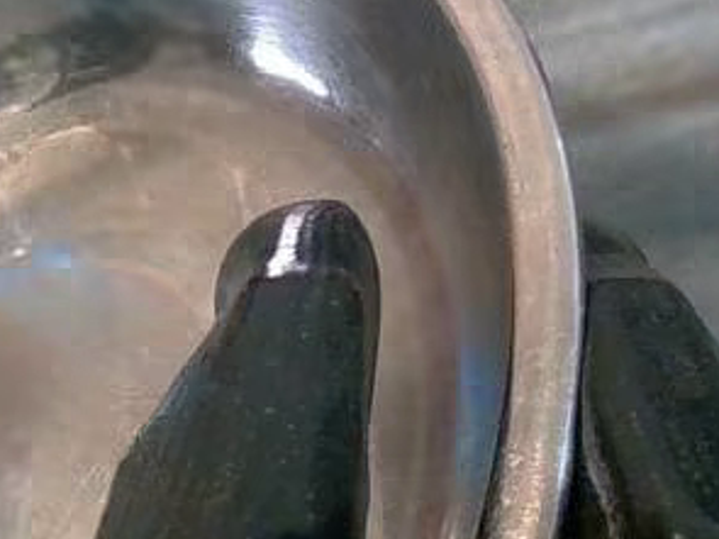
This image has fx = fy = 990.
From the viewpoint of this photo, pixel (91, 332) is fifteen centimetres away.
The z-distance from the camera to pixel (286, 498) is six centimetres.
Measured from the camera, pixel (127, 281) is sixteen centimetres away.
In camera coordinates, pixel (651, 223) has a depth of ten centimetres.
